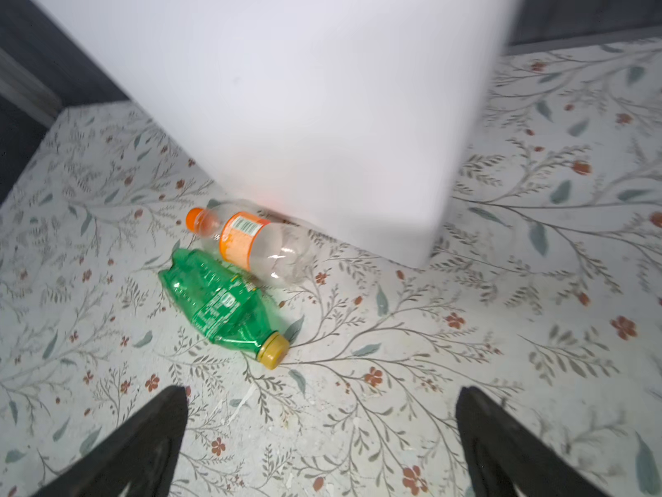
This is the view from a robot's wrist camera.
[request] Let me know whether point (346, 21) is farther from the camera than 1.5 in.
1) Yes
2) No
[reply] 1)
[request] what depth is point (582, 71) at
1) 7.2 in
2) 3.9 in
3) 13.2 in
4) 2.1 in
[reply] 3)
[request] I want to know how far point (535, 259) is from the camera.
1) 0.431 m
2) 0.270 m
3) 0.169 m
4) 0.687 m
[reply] 2)
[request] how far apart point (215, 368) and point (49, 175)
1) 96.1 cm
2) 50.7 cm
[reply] 2)
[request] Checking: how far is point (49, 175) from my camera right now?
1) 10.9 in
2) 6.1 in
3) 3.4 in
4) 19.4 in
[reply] 4)
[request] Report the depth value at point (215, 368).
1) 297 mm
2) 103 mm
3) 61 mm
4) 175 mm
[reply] 1)
